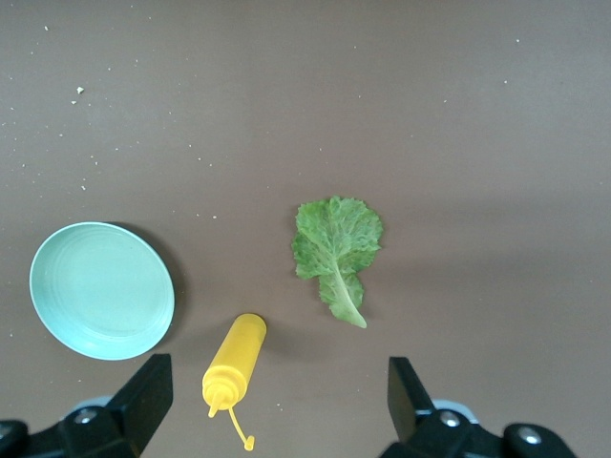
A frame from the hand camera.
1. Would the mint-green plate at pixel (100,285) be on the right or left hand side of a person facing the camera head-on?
right
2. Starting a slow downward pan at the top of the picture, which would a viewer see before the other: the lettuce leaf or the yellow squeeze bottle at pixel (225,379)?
the lettuce leaf
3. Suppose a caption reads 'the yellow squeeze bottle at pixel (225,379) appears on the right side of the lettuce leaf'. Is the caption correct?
no
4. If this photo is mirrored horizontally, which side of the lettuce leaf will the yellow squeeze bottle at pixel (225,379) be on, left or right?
right
